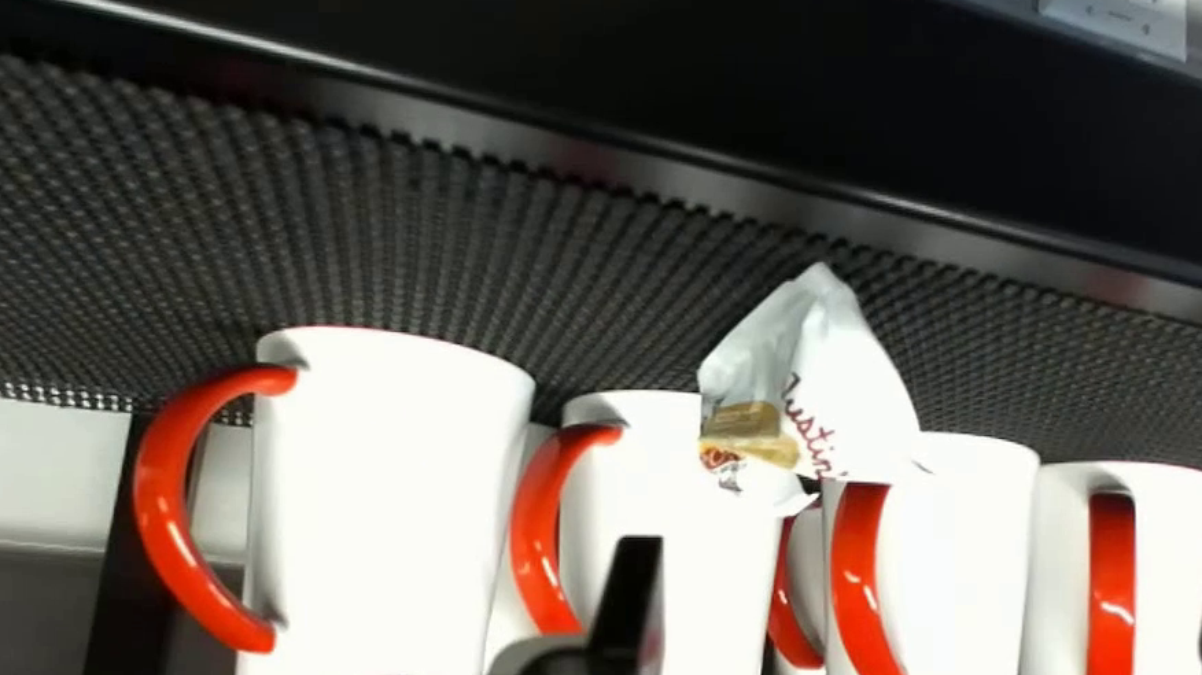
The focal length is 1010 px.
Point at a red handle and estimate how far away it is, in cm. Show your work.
Location: (574, 439)
Edges: (536, 625), (575, 426)
Size in pixels = √((575 − 536)² + (625 − 426)²) = 203 px
True size ≈ 6.5 cm
Distance from the camera = focal length × true size ÷ size in pixels = 1010 × 6.5 ÷ 203 = 32.3 cm
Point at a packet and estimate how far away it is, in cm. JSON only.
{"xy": [806, 402], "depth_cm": 23.8}
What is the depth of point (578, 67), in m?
0.174
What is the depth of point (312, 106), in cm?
17.0
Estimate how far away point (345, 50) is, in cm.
16.1
